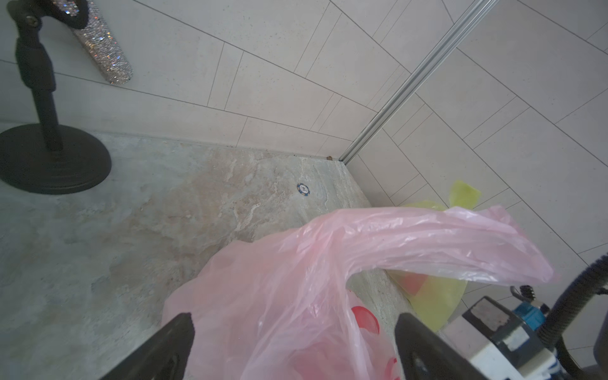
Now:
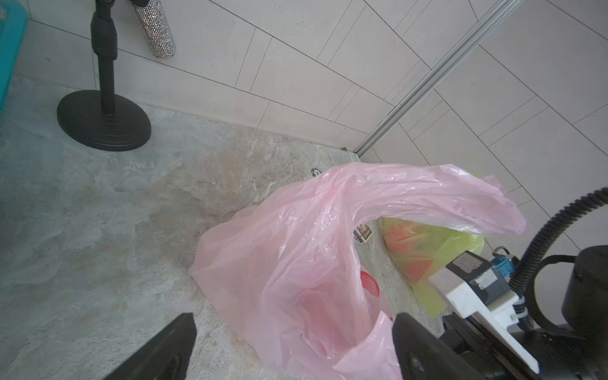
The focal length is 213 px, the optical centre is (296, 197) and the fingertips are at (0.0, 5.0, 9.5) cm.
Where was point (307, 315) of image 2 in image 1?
out of view
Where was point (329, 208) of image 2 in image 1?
[315, 267]
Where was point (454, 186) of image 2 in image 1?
[463, 233]
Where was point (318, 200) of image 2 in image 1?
[300, 259]
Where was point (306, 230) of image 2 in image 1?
[289, 296]
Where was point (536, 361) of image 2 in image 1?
out of view
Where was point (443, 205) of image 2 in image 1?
[449, 252]
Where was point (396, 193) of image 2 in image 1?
[394, 245]
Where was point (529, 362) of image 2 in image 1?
out of view
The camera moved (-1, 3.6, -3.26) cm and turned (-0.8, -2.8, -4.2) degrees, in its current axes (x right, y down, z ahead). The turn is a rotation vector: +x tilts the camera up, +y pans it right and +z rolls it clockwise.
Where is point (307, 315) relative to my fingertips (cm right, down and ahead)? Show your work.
Same point in image 1: out of view, so can't triangulate
Depth by eye ≈ 19.9 cm
Right of the camera ≈ 1.0 cm
Down from the camera ≈ 10.3 cm
From the fingertips = (right, down, depth) - fingertips = (1.0, 10.3, 19.9) - (0.0, 5.0, 9.5) = (1.0, 5.3, 10.4) cm
Is that point where the fingertips would close? no
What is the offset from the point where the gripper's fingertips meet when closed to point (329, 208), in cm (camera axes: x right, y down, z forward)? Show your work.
Same point in image 1: (315, 267)
Lens distortion: small
With the camera's turn undone = (315, 267) rotated by (0.8, 2.8, 4.2) degrees = (320, 266)
Shift in y = 266 - 208 = 58 px
Pixels from centre = 266 - 197 = 69 px
Depth = (focal length * move down - pixels from centre * move ahead) / shift = (213 * 3.6 - 69 * (-3.26)) / 58 = (766.8 - (-224.94)) / 58 = 991.74 / 58 = 17.1 cm
Right of the camera = (x - centre x) * depth / focal length = (329 - 296) * 17.1 / 213 = 2.6 cm
Down from the camera = (y - centre y) * depth / focal length = (208 - 197) * 17.1 / 213 = 0.9 cm
From the fingertips = (right, down, depth) - fingertips = (2.6, 0.9, 17.1) - (0.0, 5.0, 9.5) = (2.6, -4.1, 7.6) cm
Is that point where the fingertips would close? no
